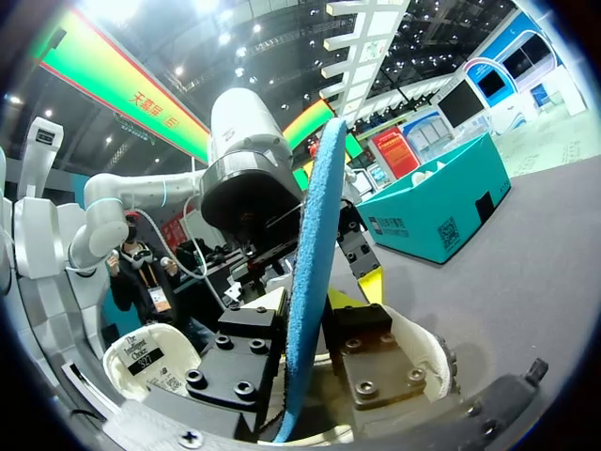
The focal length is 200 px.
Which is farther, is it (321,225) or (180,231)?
(180,231)

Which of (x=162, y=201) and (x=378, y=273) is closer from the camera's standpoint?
(x=378, y=273)

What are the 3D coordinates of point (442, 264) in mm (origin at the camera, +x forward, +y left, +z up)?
(269, -232, -81)

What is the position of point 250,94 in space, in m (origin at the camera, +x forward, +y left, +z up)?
(0.272, 0.088, 0.198)

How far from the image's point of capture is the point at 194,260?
1.964 m

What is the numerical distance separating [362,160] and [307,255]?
8475 mm

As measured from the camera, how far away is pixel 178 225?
16.601 feet

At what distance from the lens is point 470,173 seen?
0.267 metres

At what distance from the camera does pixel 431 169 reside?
0.549m

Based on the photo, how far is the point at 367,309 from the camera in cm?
7.9

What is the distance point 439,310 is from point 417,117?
8.651 m

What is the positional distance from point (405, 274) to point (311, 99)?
813.3 centimetres

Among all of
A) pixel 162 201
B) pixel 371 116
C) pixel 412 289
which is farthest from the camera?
pixel 371 116

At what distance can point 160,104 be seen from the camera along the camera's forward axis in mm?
3895

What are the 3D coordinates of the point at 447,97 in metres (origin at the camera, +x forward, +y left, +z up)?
(4.634, -4.948, 4.128)

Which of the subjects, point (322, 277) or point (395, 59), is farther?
point (395, 59)

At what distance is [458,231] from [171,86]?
6607 mm

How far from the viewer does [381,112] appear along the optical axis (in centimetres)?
780.8

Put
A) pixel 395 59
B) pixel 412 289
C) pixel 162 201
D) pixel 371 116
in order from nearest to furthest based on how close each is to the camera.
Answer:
pixel 412 289, pixel 162 201, pixel 395 59, pixel 371 116

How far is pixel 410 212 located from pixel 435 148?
8042 mm

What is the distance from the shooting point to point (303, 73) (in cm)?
565.8

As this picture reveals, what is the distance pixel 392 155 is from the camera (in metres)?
6.897

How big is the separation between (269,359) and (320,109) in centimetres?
813.9
